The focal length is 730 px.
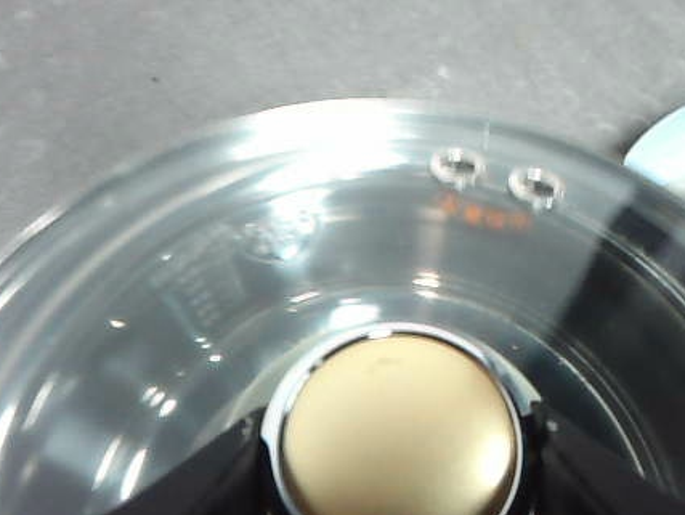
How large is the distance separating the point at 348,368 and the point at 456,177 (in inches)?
4.71

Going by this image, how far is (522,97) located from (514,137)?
7.59 inches

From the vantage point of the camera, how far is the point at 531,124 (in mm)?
389

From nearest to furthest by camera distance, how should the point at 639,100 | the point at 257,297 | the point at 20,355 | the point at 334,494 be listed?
the point at 334,494 → the point at 20,355 → the point at 257,297 → the point at 639,100

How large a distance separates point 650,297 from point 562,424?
10.9 centimetres

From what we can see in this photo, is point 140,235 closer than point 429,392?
No

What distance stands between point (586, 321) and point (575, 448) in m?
0.126

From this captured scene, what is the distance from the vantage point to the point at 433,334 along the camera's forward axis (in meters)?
0.117

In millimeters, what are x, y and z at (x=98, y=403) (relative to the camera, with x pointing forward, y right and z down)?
(225, -73, 44)

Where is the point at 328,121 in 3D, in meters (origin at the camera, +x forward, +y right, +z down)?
(0.225, -0.004, -0.042)

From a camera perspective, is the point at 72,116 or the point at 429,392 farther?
the point at 72,116

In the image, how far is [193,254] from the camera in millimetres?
226

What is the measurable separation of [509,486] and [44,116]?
365mm

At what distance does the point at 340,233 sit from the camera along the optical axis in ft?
0.775

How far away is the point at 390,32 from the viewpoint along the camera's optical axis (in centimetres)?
42.1

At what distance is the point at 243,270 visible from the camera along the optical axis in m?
0.236

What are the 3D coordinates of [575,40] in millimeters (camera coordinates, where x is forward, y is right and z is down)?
(414, 133, -124)

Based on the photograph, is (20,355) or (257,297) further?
(257,297)

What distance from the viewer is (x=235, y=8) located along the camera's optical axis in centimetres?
43.3

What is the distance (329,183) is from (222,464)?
0.436 ft

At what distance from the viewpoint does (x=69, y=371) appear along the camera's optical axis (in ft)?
0.707

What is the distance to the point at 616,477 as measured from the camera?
9.7cm

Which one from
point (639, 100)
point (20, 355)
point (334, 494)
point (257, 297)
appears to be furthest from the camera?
point (639, 100)
